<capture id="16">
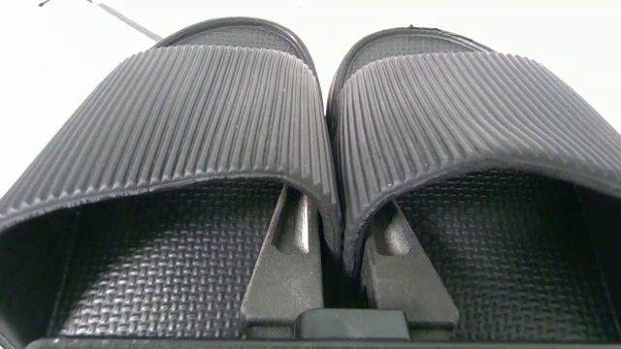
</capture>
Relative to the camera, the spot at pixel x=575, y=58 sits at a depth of 29.9 centimeters.
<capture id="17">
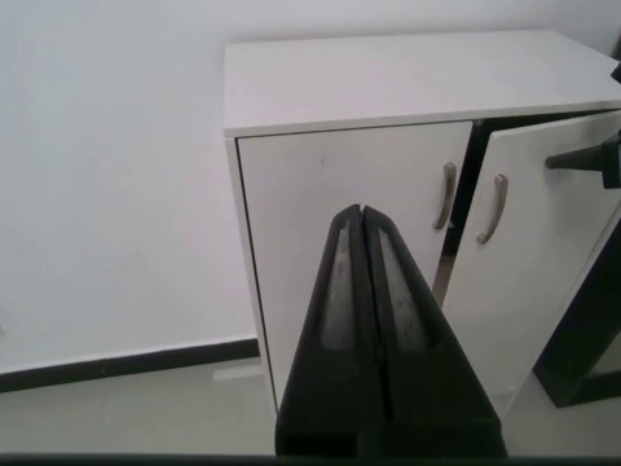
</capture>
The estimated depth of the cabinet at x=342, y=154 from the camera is 46.6 centimeters.
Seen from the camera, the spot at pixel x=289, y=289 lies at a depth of 58.3 centimeters.
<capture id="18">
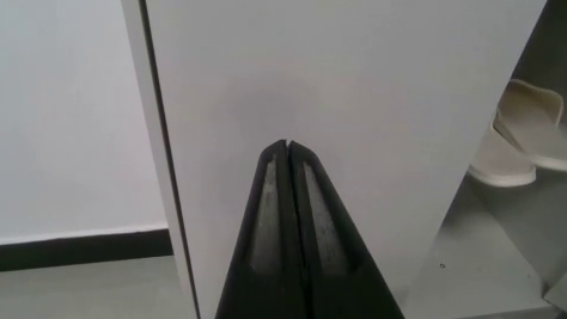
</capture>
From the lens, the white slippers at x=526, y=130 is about 51.5 centimeters away.
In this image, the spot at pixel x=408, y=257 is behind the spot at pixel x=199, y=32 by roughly 21.0 centimeters.
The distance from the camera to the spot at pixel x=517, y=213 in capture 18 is 67.8 centimeters.
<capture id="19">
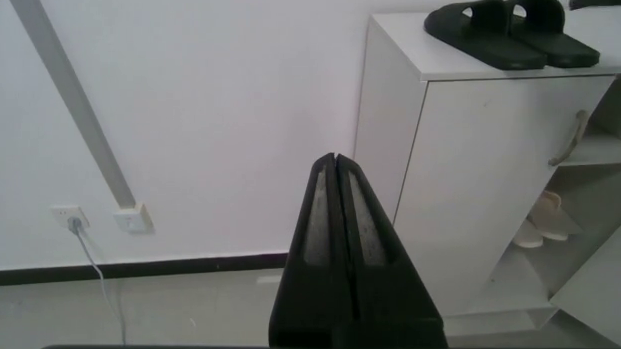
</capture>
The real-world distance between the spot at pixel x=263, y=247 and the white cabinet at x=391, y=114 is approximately 68.4 centimeters.
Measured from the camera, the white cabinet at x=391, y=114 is 56.6 centimeters away.
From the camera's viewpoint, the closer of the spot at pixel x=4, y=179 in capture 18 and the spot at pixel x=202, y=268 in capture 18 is the spot at pixel x=202, y=268 in capture 18.
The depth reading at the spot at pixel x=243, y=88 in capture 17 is 50.9 centimeters.
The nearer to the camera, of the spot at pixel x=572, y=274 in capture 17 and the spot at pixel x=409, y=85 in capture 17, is the spot at pixel x=409, y=85 in capture 17.
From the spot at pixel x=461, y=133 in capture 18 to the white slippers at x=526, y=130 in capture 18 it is 24.6 centimeters.
